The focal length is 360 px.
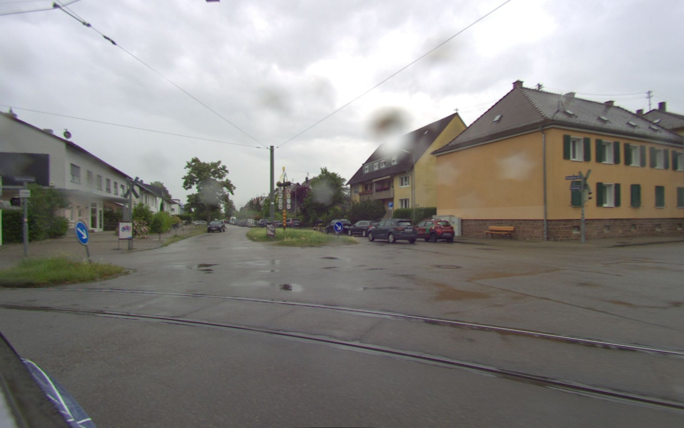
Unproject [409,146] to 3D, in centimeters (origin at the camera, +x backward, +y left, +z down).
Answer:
(-4611, -945, -835)

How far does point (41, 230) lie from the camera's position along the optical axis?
22.5 meters

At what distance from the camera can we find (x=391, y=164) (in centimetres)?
4562

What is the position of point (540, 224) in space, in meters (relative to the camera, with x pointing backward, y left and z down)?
(-21.44, -12.30, 0.68)

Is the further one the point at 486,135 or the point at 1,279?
the point at 486,135

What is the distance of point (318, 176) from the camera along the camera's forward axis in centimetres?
5514

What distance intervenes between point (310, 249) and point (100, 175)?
29.0 metres

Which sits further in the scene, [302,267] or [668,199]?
[668,199]

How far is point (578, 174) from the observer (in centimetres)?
2156

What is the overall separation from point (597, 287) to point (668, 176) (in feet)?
88.1

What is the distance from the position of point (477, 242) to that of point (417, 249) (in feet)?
21.5

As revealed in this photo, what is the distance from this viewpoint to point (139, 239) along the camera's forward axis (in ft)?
93.8

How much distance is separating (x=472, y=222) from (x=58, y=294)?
979 inches

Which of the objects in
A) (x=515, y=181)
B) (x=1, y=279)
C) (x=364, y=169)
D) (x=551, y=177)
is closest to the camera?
(x=1, y=279)

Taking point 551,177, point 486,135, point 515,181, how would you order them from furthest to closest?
point 486,135
point 515,181
point 551,177

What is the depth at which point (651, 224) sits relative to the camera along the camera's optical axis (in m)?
24.8

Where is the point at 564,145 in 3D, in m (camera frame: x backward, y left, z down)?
(-21.03, -13.48, -3.88)

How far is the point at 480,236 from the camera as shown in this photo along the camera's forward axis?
84.5 feet

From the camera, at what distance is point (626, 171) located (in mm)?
23611

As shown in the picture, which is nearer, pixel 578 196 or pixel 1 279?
pixel 1 279

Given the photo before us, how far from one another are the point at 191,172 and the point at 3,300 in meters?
60.8

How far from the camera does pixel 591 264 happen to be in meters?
10.4

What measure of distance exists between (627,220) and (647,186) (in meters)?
3.17
